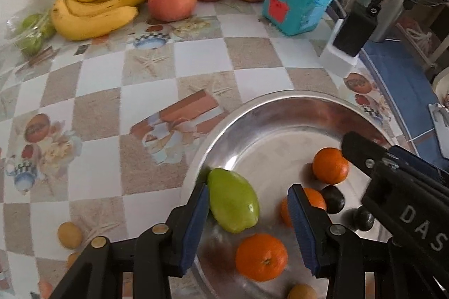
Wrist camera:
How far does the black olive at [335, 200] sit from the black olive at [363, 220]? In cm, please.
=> 4.1
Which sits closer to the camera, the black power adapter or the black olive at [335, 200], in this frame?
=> black olive
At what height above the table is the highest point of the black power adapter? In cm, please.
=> 9.4
